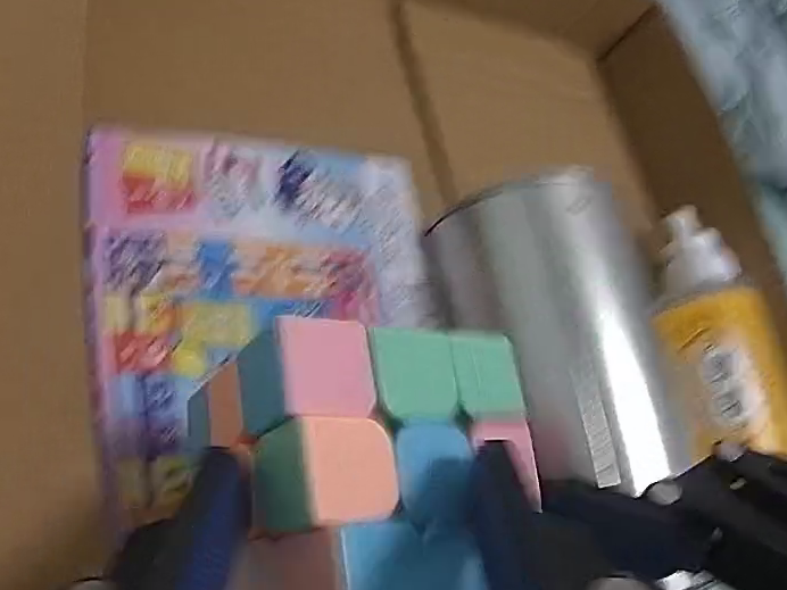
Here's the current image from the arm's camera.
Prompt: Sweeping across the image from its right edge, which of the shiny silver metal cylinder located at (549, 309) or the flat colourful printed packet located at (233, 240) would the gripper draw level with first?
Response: the shiny silver metal cylinder

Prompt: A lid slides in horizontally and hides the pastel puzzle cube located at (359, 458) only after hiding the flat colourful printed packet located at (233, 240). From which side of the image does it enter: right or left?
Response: left

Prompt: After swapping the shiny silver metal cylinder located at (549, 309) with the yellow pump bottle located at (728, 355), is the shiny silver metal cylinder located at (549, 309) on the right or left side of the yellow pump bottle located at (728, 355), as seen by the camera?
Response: right

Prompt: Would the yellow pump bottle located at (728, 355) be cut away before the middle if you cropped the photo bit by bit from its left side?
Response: no

